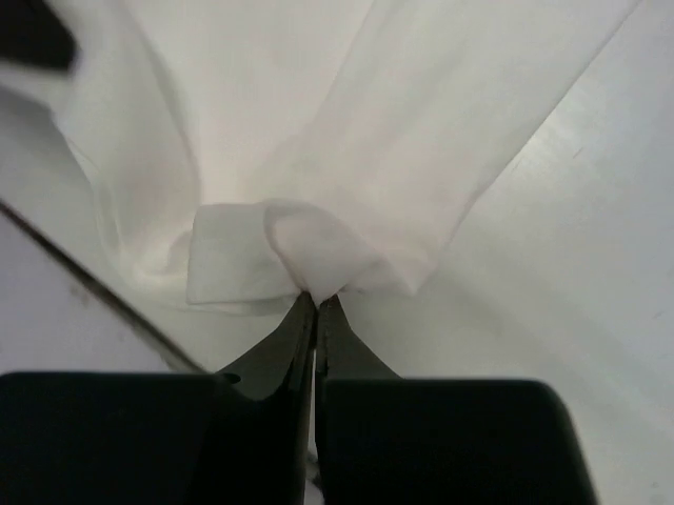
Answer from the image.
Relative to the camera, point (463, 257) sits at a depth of 18.3 centimetres.
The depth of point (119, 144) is 19.0 centimetres.
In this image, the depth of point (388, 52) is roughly 17.1 centimetres.
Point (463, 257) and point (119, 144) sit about 16.6 centimetres from each other.
